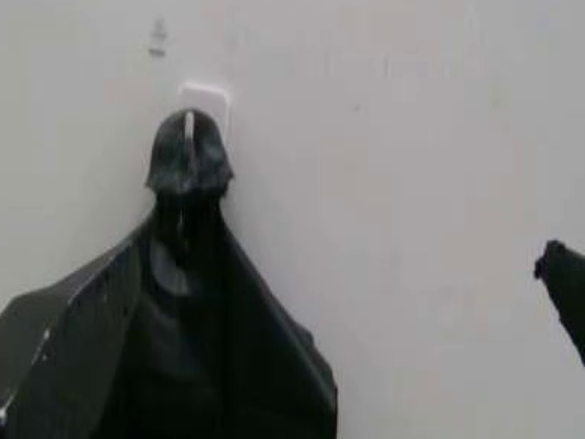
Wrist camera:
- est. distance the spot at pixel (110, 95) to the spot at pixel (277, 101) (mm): 161
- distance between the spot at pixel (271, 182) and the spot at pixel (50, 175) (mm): 215
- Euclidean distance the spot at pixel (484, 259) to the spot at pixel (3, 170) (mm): 462
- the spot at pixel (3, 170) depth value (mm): 478
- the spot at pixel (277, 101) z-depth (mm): 462
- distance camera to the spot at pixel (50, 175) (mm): 474
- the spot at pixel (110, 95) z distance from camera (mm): 474
